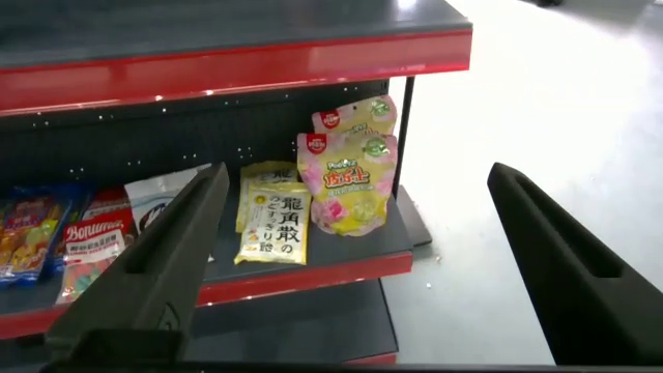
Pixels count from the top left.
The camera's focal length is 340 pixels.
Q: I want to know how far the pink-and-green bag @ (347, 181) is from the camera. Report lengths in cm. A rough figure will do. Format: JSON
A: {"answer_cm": 60}
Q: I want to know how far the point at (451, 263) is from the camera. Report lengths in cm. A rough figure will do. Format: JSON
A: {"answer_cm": 128}
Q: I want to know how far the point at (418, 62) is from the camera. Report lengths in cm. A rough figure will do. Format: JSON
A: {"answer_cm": 34}
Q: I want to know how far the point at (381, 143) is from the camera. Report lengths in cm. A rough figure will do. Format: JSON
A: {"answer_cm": 57}
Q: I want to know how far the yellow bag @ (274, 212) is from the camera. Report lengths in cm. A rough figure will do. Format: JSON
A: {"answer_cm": 68}
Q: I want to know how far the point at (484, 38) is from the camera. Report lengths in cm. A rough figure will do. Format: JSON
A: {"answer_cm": 227}
